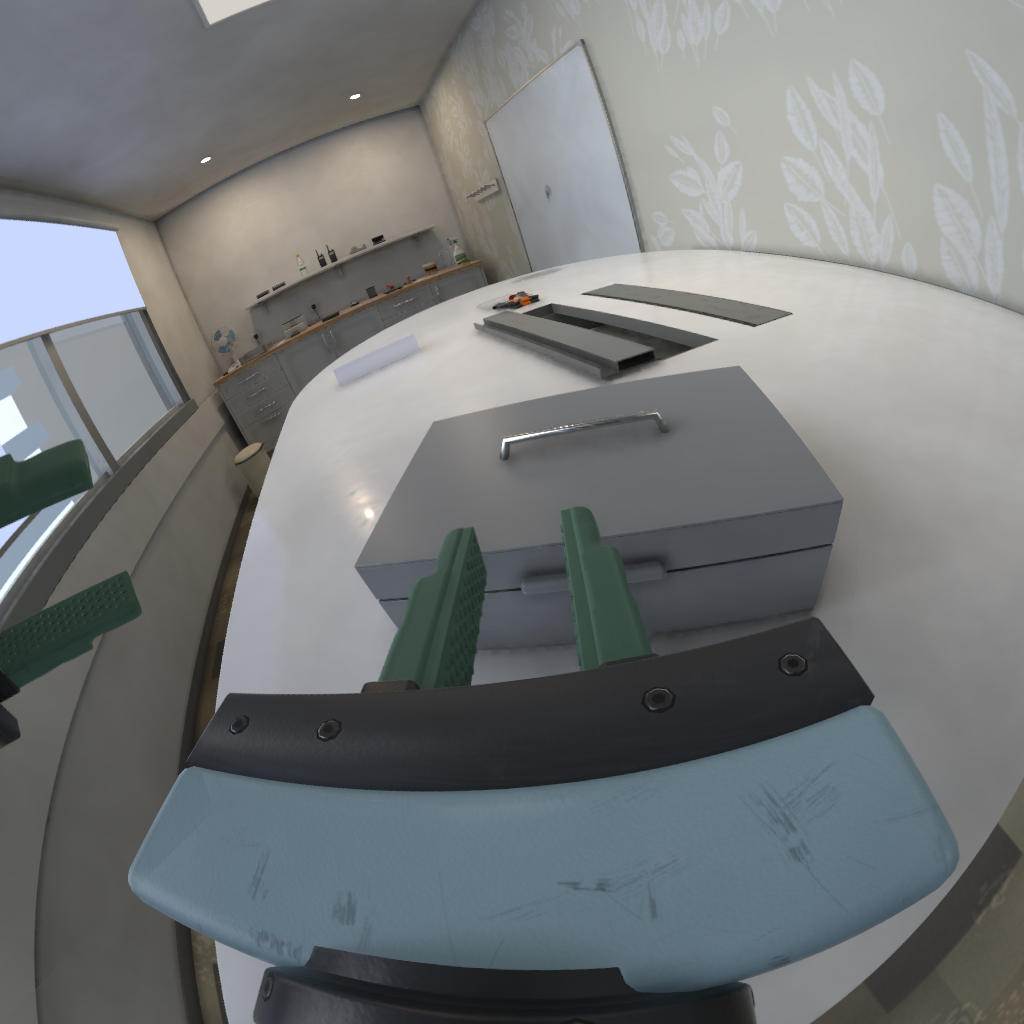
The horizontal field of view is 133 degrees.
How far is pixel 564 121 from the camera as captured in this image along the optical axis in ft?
4.838

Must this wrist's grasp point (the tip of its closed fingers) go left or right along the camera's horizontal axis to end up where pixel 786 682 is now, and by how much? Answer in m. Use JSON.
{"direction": "right", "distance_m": 0.034}

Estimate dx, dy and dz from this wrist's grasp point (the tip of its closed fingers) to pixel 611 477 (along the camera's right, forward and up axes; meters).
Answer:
(0.048, 0.073, 0.029)

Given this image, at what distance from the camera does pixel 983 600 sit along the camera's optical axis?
156 mm

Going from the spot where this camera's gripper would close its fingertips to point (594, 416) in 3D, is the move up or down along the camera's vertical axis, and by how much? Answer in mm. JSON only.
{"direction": "up", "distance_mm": 74}

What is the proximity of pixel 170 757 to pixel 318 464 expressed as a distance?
4.978 ft

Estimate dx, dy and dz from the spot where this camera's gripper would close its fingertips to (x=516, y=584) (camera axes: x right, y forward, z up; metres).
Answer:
(-0.001, 0.068, -0.026)

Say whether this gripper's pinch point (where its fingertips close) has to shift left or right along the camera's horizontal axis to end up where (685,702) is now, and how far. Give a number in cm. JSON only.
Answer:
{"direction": "right", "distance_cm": 2.0}

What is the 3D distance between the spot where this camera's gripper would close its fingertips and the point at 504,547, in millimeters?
55

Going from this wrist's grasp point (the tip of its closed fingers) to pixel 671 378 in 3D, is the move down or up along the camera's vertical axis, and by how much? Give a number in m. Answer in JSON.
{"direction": "up", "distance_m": 0.109}

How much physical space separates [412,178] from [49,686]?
14.095 ft

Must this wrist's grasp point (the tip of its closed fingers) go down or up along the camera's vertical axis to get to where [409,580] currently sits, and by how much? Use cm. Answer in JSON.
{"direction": "down", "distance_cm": 2.6}

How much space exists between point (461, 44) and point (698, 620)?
336.7 centimetres

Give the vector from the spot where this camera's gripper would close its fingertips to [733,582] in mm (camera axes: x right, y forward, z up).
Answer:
(108, 49, -25)

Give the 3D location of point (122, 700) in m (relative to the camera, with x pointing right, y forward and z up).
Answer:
(-1.398, 1.041, -0.677)

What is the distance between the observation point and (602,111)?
4.086 feet

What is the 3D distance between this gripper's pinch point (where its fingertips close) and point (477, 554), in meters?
0.016

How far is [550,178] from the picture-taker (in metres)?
1.870

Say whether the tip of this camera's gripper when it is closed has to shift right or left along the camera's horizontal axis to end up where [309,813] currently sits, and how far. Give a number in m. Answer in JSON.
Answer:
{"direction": "left", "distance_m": 0.031}

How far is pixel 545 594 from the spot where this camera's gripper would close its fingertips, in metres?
0.078
